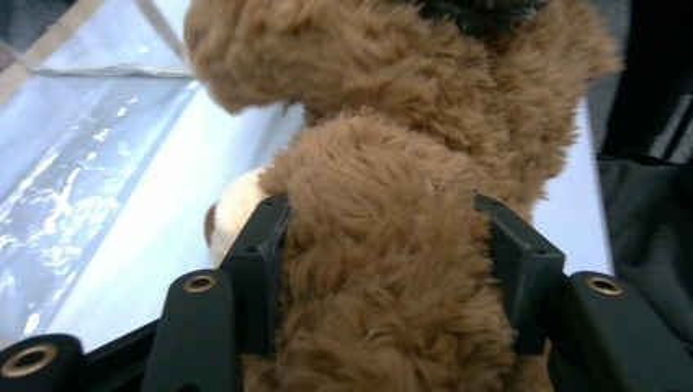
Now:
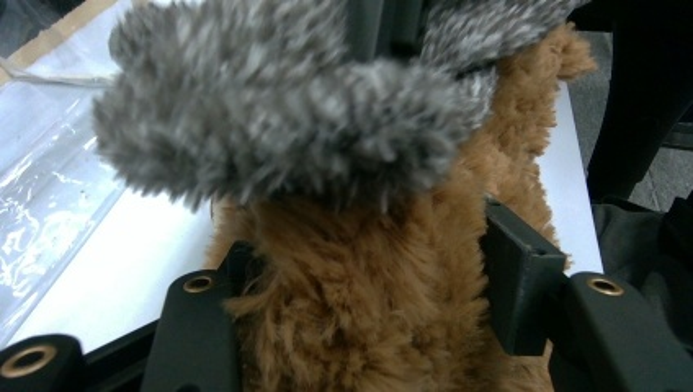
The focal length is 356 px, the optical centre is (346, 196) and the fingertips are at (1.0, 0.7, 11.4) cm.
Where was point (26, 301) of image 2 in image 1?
[67, 279]
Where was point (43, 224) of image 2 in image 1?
[74, 209]
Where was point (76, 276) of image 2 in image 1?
[107, 255]
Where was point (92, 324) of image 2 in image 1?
[124, 298]
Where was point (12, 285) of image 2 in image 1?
[52, 264]
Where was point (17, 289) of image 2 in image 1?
[57, 269]
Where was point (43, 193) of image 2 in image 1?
[71, 181]
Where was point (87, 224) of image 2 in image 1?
[113, 206]
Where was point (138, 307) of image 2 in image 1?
[164, 282]
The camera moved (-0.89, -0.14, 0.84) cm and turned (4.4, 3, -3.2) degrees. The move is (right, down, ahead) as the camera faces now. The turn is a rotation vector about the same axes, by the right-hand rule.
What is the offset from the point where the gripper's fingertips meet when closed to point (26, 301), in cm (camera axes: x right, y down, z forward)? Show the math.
In image 1: (67, 279)
Lens distortion: small
With the camera's turn undone = (67, 279) rotated by (-4.4, -3, 3.2) degrees = (24, 295)
Shift in y = 295 - 301 = -6 px, too small to triangulate
Estimated depth: about 20.4 cm
Right of the camera: about -18.5 cm
Down from the camera: about 6.1 cm
From the fingertips = (right, down, depth) - fingertips = (-18.5, 6.1, 20.4) - (1.0, 0.7, 11.4) = (-19.5, 5.4, 9.0) cm
Between the fingers? no
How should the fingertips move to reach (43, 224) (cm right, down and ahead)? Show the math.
In image 1: (74, 209)
Lens distortion: small
With the camera's turn undone = (74, 209) rotated by (-4.4, -3, 3.2) degrees = (41, 221)
Shift in y = 221 - 224 = -3 px, too small to triangulate
Estimated depth: about 23.7 cm
Right of the camera: about -20.4 cm
Down from the camera: about 1.9 cm
From the fingertips = (right, down, depth) - fingertips = (-20.4, 1.9, 23.7) - (1.0, 0.7, 11.4) = (-21.4, 1.2, 12.3) cm
Between the fingers? no
